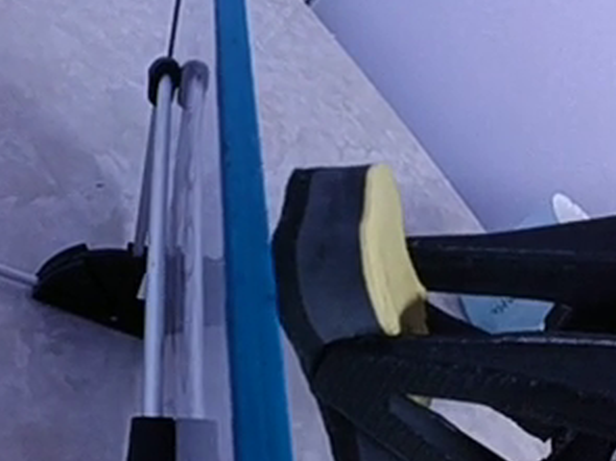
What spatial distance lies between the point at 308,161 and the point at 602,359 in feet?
1.45

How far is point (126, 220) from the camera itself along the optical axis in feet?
1.28

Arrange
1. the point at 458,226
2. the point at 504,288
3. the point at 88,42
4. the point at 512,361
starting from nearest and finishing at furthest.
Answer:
1. the point at 512,361
2. the point at 504,288
3. the point at 88,42
4. the point at 458,226

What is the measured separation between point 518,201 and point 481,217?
0.05 metres

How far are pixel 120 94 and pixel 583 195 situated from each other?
483mm

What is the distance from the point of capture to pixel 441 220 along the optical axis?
0.66 m

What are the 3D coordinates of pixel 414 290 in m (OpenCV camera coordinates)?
(0.023, 0.013, 0.155)

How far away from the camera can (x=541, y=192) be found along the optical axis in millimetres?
747

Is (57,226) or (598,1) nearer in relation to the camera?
(57,226)

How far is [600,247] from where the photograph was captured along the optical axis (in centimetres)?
16.0

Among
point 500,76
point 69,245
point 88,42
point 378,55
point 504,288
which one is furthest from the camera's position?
point 378,55

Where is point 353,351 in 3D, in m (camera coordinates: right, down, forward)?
(0.009, 0.023, 0.138)

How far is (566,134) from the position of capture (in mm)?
722

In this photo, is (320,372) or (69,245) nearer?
(320,372)

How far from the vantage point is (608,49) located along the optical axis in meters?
0.68

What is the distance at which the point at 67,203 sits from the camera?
0.37 metres

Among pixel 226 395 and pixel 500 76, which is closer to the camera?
pixel 226 395

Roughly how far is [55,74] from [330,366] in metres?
0.35

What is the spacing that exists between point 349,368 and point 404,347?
0.037ft

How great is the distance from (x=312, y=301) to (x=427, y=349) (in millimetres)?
23

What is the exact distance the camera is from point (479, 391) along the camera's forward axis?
134 mm

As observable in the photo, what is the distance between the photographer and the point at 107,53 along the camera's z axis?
1.567 ft

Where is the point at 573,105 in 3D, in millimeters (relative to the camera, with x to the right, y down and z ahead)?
(269, -129, 713)
